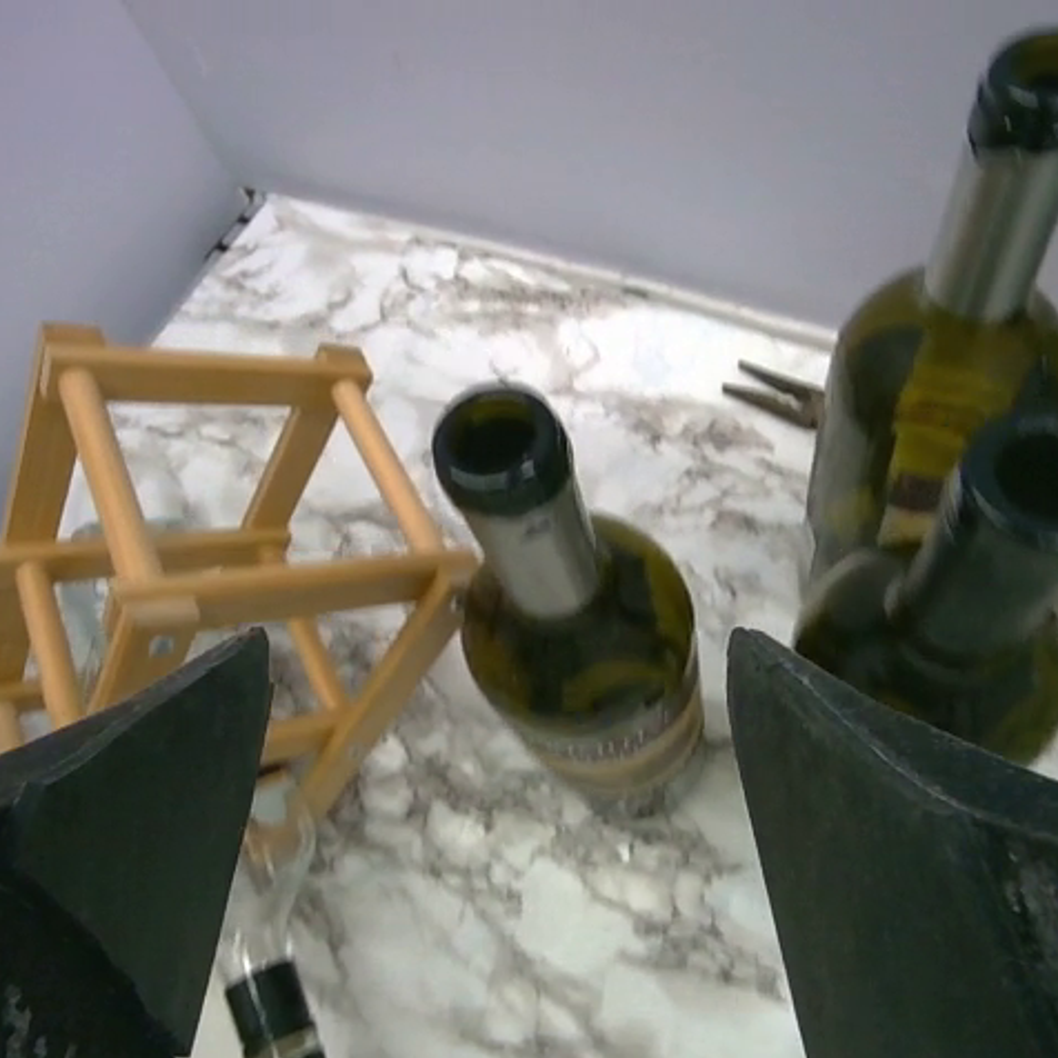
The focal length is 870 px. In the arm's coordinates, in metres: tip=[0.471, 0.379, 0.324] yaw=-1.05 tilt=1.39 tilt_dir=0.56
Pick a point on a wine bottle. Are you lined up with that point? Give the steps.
Wine bottle: pixel (954, 345)
Spot straight below the gripper: (646, 892)
Offset right in the picture ≈ 0.120 m
Offset up in the picture ≈ 0.120 m
Picture right, in the arm's axes = (cos(yaw), sin(yaw)) = (cos(-1.05), sin(-1.05)) = (0.498, -0.867)
Picture up, in the arm's axes = (-sin(yaw), cos(yaw)) = (0.867, 0.498)
Move = offset right * picture right + offset up * picture up = 0.120 * (0.498, -0.867) + 0.120 * (0.867, 0.498) = (0.164, -0.044) m
Goal = tip + move = (0.471, 0.379) + (0.164, -0.044) = (0.635, 0.335) m
Distance to move = sqrt(0.164^2 + (-0.044)^2) = 0.170 m
Lined up (within 0.02 m)? 0.170 >= 0.02, so no
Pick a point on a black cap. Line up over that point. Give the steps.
Black cap: pixel (1047, 87)
Spot straight below the gripper: (646, 892)
Offset right in the picture ≈ 0.124 m
Offset up in the picture ≈ 0.124 m
Picture right, in the arm's axes = (cos(yaw), sin(yaw)) = (cos(-1.05), sin(-1.05)) = (0.498, -0.867)
Picture up, in the arm's axes = (-sin(yaw), cos(yaw)) = (0.867, 0.498)
Move = offset right * picture right + offset up * picture up = 0.124 * (0.498, -0.867) + 0.124 * (0.867, 0.498) = (0.169, -0.046) m
Goal = tip + move = (0.471, 0.379) + (0.169, -0.046) = (0.640, 0.333) m
Distance to move = sqrt(0.169^2 + (-0.046)^2) = 0.175 m
Lined up to begin with (within 0.02 m)? 0.175 >= 0.02, so no
